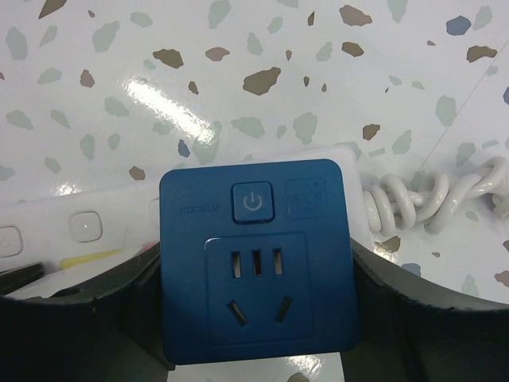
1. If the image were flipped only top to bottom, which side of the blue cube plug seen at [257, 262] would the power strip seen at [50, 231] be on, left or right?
Left
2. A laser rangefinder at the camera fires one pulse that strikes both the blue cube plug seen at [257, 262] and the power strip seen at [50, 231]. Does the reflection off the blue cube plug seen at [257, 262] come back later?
No
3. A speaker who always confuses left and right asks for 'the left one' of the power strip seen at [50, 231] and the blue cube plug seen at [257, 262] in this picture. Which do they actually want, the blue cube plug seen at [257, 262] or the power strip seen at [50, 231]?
The blue cube plug
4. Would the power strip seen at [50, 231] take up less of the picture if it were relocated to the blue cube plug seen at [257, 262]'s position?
No
